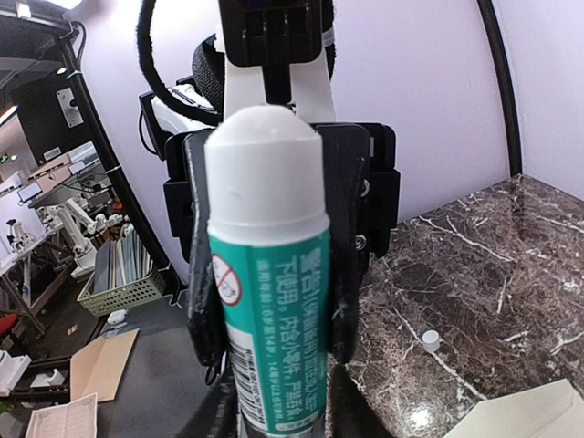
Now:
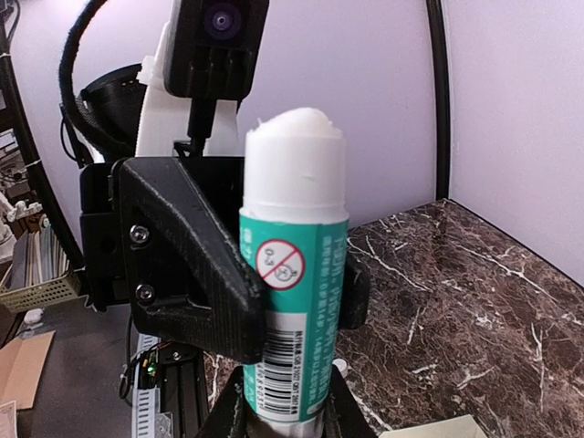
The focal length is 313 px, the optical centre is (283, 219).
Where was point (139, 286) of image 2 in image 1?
moved
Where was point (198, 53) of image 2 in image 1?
moved
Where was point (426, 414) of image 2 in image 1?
[521, 382]
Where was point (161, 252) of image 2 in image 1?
moved
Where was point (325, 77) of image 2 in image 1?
[387, 62]
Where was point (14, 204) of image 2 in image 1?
[93, 217]
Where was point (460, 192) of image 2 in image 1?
[533, 167]
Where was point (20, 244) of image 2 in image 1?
[102, 251]
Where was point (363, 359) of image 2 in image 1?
[454, 331]
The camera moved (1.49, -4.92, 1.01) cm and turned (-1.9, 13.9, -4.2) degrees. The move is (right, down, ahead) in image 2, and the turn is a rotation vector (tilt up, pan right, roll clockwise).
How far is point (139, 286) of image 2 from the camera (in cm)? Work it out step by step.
In image 1: it moved, so can't triangulate
Depth ≈ 9.9 cm
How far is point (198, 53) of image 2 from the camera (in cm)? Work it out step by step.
In image 1: it moved, so can't triangulate
Depth ≈ 10.3 cm
